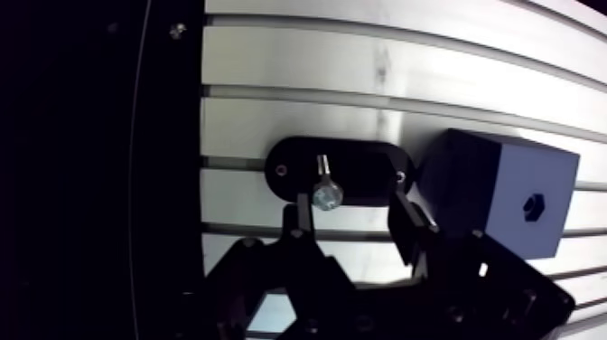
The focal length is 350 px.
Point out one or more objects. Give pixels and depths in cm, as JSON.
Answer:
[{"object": "black oval plate", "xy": [366, 172], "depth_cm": 23.1}, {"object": "blue block", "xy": [488, 194], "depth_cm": 17.9}]

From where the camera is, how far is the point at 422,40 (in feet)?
0.739

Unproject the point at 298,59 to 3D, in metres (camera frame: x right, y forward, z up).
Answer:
(0.005, 0.223, 0.076)

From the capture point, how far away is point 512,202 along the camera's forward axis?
175 mm

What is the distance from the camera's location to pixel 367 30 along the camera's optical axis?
22.3cm

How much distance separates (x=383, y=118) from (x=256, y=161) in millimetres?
94

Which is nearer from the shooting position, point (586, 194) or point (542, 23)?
point (542, 23)

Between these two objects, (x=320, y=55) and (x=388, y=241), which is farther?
(x=388, y=241)

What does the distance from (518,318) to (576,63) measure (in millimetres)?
268

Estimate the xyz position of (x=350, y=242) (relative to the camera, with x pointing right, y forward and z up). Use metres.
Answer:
(0.045, 0.255, -0.052)

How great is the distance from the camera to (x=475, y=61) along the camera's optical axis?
223 mm

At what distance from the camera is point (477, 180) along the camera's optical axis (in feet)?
0.629

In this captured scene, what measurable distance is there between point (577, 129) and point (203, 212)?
1.118 ft

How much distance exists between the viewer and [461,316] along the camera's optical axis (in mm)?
78

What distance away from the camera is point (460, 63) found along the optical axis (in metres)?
0.224

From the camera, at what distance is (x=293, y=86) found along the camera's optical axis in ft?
0.744

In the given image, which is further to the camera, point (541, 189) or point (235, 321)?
point (541, 189)

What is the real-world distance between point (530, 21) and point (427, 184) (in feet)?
0.548
